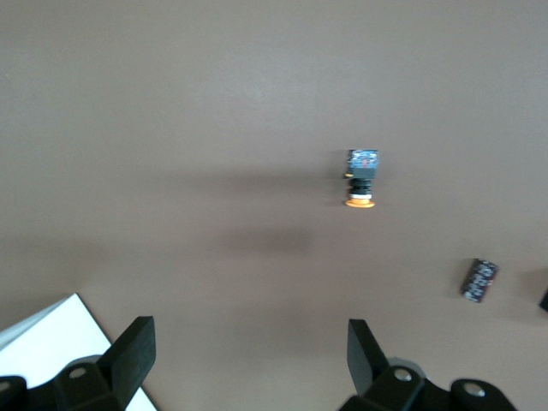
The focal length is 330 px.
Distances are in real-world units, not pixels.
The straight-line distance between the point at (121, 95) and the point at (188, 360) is 43.6 centimeters.
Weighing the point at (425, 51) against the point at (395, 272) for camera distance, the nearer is the point at (425, 51).
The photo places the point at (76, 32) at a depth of 44.3 centimeters.
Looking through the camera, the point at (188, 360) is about 56.3 centimeters away.
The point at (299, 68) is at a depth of 44.9 centimeters.
